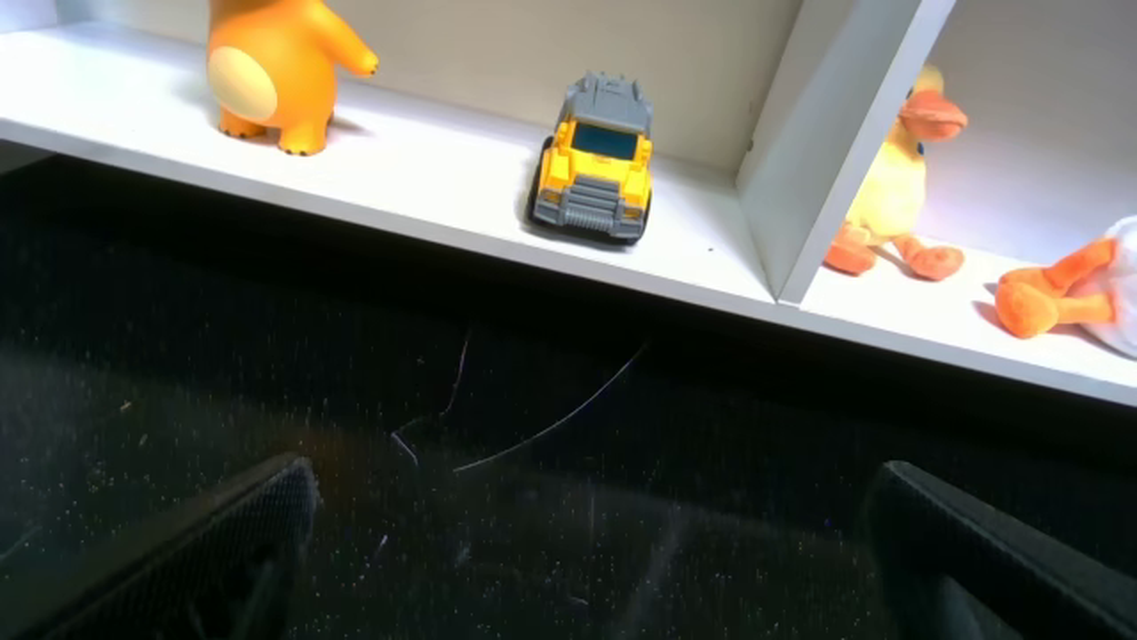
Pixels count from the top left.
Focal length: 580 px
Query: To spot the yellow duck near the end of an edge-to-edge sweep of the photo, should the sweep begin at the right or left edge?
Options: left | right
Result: left
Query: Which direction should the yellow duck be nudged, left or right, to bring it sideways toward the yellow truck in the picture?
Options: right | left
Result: left
